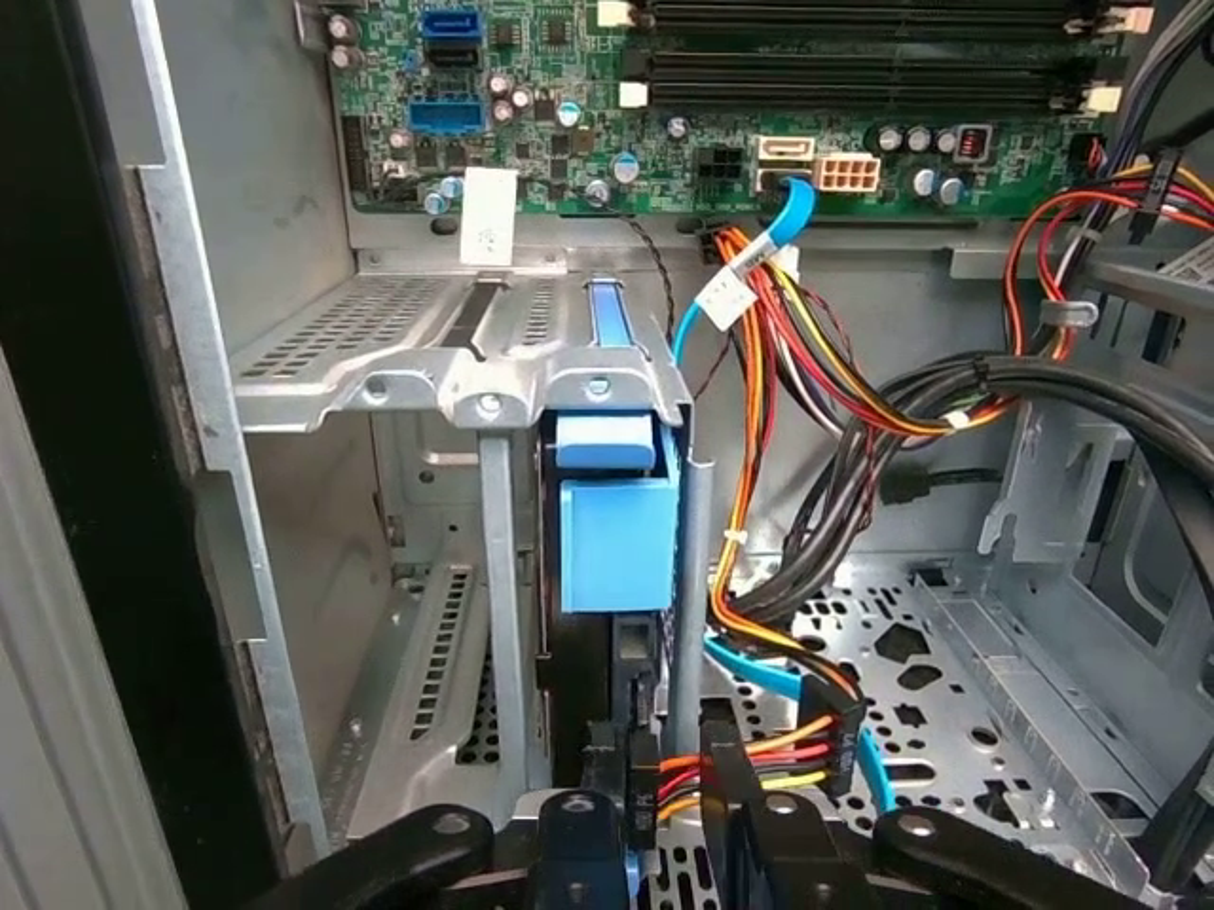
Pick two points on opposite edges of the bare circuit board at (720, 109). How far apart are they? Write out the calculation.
Physical size ~ 24.2 cm
Endpoints: (335, 106), (1102, 112)
Size in the image = sqrt((1102 - 335)**2 + (112 - 106)**2) = 767 px
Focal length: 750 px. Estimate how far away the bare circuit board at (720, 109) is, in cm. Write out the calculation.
Depth = focal length * physical size / size in the image = 750 * 24.2 / 767 = 23.7 cm
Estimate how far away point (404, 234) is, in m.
0.25
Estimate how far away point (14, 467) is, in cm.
10.4
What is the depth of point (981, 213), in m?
0.25
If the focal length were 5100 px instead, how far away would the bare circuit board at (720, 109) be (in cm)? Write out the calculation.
Depth = focal length * physical size / size in the image = 5100 * 24.2 / 767 = 160.9 cm
